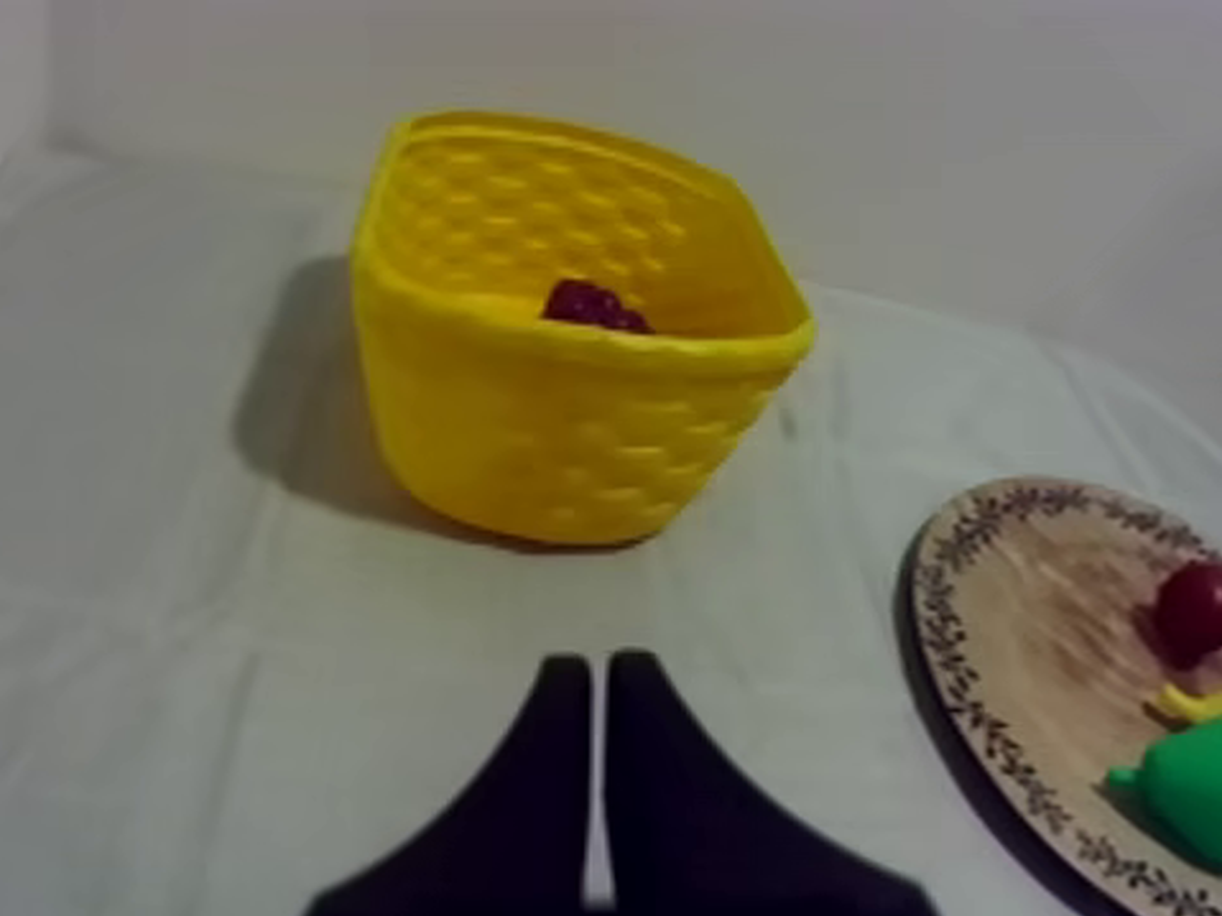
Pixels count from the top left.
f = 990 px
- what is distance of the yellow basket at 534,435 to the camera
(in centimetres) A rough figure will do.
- Around 37 centimetres.
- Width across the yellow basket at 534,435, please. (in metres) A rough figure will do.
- 0.17 metres or so.
